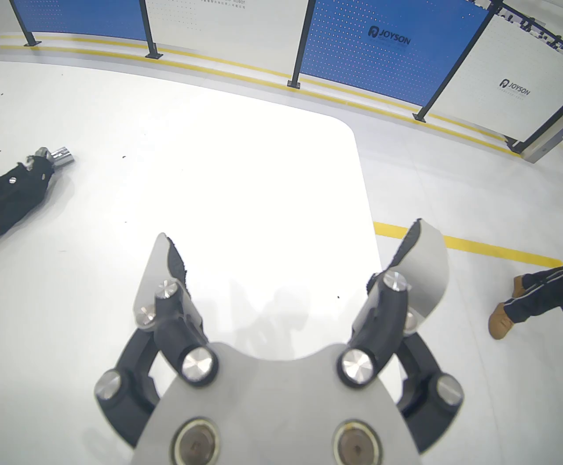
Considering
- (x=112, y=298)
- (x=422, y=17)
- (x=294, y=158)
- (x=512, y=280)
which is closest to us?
(x=112, y=298)

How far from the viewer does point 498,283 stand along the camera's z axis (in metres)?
1.166

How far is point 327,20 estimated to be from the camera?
5.176ft

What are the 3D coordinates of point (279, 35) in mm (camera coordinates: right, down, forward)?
(-21, -1643, 1749)

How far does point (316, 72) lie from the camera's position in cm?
195.9

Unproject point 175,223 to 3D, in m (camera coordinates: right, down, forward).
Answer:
(-0.118, -0.001, 0.232)

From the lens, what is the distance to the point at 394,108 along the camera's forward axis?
6.999ft

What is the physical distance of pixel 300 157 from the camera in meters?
0.332

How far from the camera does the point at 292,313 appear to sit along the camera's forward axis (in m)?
0.202

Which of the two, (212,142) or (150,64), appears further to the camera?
(150,64)

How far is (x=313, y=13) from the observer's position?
1.554m

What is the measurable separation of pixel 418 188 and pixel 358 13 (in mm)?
1406

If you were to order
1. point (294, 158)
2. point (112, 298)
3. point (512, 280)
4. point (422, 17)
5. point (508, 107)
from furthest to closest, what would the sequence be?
1. point (508, 107)
2. point (422, 17)
3. point (512, 280)
4. point (294, 158)
5. point (112, 298)

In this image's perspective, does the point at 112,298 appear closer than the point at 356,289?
Yes

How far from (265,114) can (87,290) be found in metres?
0.360

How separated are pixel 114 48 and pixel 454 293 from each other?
3542mm

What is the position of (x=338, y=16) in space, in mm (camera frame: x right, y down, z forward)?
(434, -1616, 1539)

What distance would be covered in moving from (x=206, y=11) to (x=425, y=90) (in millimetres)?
2055

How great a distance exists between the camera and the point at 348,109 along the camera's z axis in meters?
2.030

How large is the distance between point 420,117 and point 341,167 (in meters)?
2.378

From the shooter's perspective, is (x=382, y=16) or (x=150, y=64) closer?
(x=382, y=16)

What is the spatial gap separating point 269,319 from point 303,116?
0.365 metres

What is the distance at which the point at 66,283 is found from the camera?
181 millimetres
